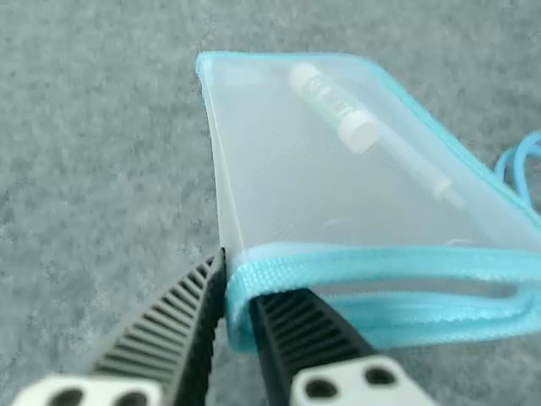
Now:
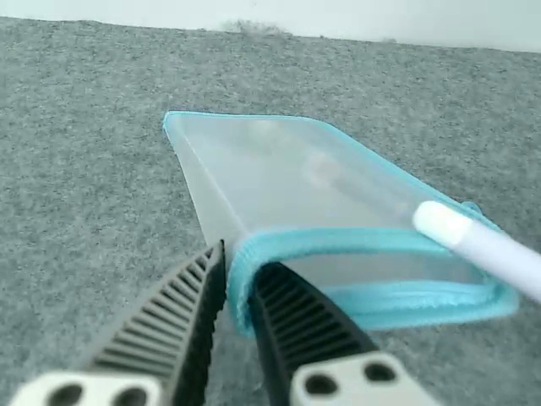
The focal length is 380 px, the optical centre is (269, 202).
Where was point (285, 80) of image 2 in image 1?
[327, 13]
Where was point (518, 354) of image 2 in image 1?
out of view
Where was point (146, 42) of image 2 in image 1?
out of view
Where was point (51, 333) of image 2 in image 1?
[104, 287]
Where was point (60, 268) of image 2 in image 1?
[107, 223]
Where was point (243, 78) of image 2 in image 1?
[280, 15]
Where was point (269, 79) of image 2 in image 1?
[309, 13]
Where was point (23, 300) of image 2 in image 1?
[74, 256]
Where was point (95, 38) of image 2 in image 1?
out of view
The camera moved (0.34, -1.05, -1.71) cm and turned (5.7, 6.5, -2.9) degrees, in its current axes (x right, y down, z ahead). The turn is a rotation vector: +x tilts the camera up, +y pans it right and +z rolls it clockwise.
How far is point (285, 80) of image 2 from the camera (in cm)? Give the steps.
Match in image 1: (327, 13)
Lens distortion: small
With the camera's turn undone = (327, 13) rotated by (-5.7, -6.5, 2.9) degrees = (290, 62)
Parallax in y = 62 - 80 = -18 px
Pixels from centre = 62 - 202 = -140 px
Depth = (focal length * move down - pixels from centre * move ahead) / parallax = (380 * (-1.05) - (-140) * (-1.71)) / (-18) = (-399 - 239.4) / (-18) = -638.4 / (-18) = 35.5 cm
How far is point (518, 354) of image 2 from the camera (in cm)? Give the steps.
Match in image 1: out of view, so can't triangulate
Estimated depth: about 22.5 cm
